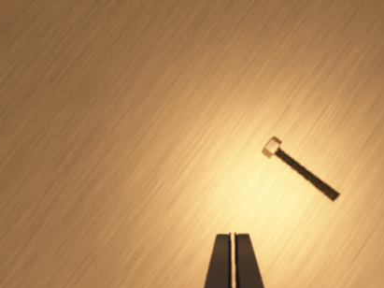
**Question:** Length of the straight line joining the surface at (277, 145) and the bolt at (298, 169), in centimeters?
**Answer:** 1.5 centimeters

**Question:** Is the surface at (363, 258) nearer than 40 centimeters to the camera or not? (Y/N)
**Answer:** Y

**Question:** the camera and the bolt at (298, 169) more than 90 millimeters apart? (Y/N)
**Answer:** Y

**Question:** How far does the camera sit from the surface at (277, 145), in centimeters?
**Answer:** 21.2 centimeters

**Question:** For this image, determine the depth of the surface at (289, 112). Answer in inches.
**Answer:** 8.8 inches

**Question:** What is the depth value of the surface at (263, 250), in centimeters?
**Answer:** 21.6 centimeters

